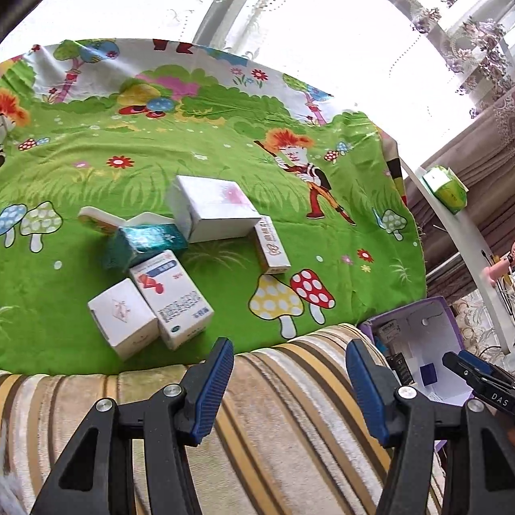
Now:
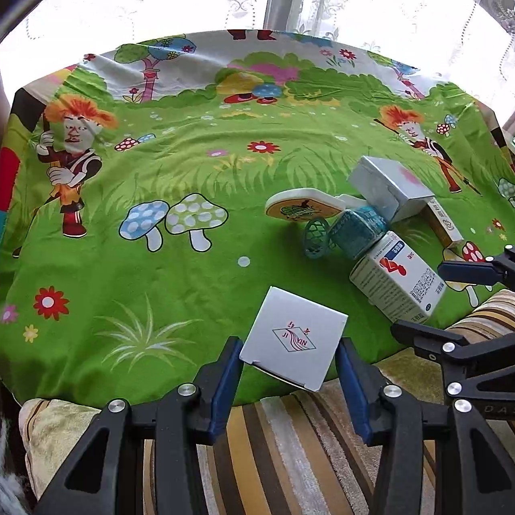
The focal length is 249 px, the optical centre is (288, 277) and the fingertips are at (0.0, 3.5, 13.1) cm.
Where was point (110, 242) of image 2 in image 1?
out of view
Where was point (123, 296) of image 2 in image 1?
out of view
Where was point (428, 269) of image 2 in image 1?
[194, 291]
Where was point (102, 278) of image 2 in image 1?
out of view
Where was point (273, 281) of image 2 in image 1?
[71, 284]
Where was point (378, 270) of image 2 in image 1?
[136, 285]
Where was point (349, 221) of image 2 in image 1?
[120, 237]
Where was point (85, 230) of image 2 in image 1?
out of view
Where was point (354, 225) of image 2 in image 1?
[122, 241]
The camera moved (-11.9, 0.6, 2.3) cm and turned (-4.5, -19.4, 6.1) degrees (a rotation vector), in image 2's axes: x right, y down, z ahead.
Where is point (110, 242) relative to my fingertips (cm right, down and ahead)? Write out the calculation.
Same point in image 1: out of view, so can't triangulate
Depth by eye ≈ 17.7 cm
Right of the camera ≈ -15.6 cm
Down from the camera ≈ -3.1 cm
From the fingertips = (right, down, depth) − fingertips = (-15.6, -3.1, 17.7) − (0.0, 3.5, 13.1) = (-15.6, -6.6, 4.6) cm
If I closed now, would that point be between the fingertips? no
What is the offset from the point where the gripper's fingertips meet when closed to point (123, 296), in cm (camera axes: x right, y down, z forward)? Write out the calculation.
Same point in image 1: out of view, so can't triangulate
Depth by eye ≈ 15.9 cm
Right of the camera ≈ -12.6 cm
Down from the camera ≈ 1.4 cm
From the fingertips = (right, down, depth) − fingertips = (-12.6, 1.4, 15.9) − (0.0, 3.5, 13.1) = (-12.6, -2.1, 2.8) cm
If I closed now, would that point be between the fingertips? no
